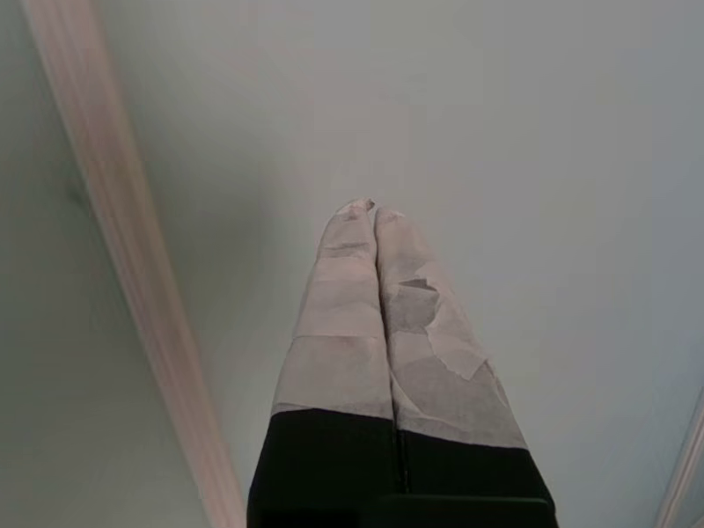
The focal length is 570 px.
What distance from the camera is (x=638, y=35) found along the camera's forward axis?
340 mm

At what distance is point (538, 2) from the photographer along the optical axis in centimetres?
28.6

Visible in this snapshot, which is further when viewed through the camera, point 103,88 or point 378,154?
point 378,154

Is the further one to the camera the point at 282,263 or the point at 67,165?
the point at 282,263

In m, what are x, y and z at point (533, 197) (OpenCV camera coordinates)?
(0.109, -0.040, 0.350)

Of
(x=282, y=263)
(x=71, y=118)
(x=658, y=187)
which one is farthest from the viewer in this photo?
(x=658, y=187)

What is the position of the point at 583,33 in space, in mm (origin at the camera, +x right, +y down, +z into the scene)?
(126, -126, 314)

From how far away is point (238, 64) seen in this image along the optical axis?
215mm

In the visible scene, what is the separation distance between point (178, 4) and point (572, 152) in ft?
0.825

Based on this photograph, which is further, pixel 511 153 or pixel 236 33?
pixel 511 153

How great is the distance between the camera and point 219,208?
23.7cm

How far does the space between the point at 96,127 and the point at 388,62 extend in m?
0.127

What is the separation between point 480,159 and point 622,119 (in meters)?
0.121

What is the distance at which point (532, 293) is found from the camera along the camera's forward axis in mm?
395

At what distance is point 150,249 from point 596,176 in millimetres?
288

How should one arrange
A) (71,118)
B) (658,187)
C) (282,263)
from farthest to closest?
(658,187)
(282,263)
(71,118)

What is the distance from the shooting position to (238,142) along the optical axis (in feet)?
0.751

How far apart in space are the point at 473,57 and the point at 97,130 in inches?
7.03

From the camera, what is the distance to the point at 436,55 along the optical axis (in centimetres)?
26.5

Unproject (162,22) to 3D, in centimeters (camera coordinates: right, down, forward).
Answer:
(-6.7, -8.5, 19.4)

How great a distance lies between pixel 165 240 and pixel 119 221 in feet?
0.069

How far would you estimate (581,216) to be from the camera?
0.388 metres

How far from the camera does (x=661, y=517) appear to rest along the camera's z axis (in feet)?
2.726
